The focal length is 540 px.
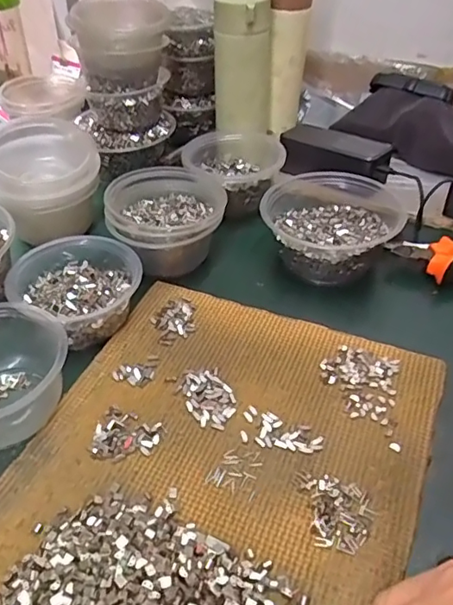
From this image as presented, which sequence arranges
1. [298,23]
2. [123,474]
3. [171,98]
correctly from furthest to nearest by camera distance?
[171,98]
[298,23]
[123,474]

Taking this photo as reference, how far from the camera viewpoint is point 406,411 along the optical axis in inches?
15.90

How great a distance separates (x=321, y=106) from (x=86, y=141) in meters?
0.357

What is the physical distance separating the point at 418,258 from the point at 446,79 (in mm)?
325

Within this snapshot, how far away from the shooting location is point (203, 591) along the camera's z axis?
12.00 inches

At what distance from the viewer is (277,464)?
37.4 cm

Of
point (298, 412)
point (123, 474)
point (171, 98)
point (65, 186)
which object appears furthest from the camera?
point (171, 98)

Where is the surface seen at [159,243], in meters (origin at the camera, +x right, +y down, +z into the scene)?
(-0.063, -0.054, 0.492)

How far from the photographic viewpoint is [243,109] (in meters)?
0.634

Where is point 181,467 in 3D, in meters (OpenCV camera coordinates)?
(-0.032, 0.115, 0.375)

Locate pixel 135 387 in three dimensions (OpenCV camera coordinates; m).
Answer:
(-0.074, 0.068, 0.427)

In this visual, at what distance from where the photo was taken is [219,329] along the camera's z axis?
0.476m

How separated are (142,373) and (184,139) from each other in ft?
1.388

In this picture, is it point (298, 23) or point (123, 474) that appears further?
point (298, 23)

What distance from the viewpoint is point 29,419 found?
0.404m

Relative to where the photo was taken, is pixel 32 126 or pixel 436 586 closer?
pixel 436 586

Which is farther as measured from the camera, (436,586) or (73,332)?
(73,332)

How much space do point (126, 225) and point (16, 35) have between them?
0.508 m

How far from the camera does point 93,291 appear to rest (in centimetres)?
45.9

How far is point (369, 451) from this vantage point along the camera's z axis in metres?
0.382

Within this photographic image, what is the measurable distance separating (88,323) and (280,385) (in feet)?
0.545

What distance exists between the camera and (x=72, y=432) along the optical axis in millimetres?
394

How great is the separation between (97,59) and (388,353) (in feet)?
1.475
